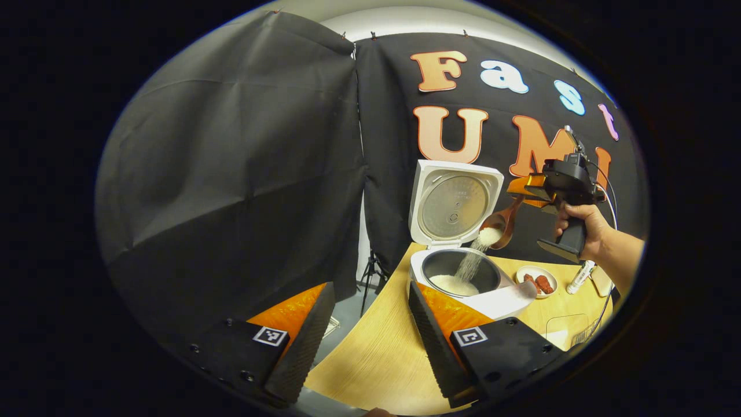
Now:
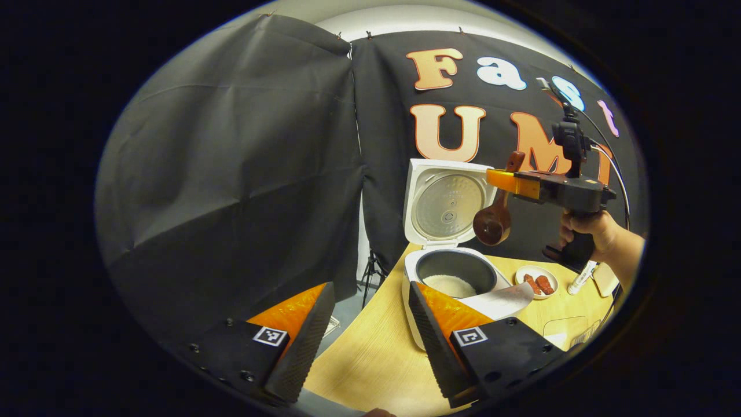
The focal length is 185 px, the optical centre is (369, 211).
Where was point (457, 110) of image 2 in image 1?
[460, 112]
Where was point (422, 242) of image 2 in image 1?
[427, 242]
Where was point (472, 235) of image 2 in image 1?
[475, 235]
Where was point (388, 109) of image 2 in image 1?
[391, 110]
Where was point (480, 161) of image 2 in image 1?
[481, 163]
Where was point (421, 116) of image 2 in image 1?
[424, 118]
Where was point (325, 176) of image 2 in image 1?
[328, 176]
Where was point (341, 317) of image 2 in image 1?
[341, 317]
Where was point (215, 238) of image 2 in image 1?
[217, 237]
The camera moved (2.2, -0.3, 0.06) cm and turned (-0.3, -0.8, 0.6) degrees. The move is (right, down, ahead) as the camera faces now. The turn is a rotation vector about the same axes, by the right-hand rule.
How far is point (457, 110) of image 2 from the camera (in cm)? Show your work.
Same point in image 1: (460, 112)
Lens distortion: too large to triangulate
Estimated depth ≈ 61.2 cm
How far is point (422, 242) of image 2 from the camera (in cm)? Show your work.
Same point in image 1: (427, 242)
Lens distortion: small
With the camera's turn undone = (427, 242) rotated by (0.3, 0.8, -0.6) degrees = (430, 241)
Parallax in x = 430 - 422 = 8 px, too small to triangulate
Estimated depth ≈ 47.0 cm
